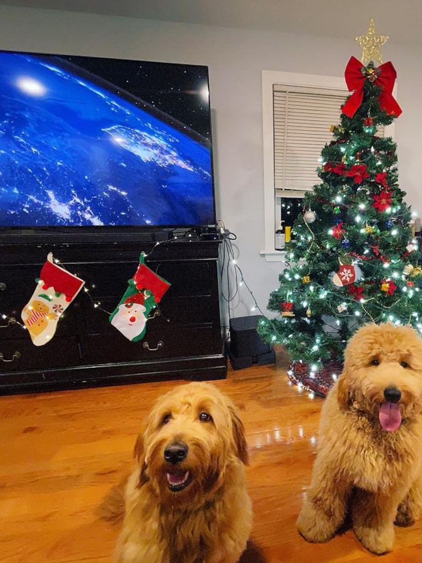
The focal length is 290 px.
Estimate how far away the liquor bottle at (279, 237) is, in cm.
261.7
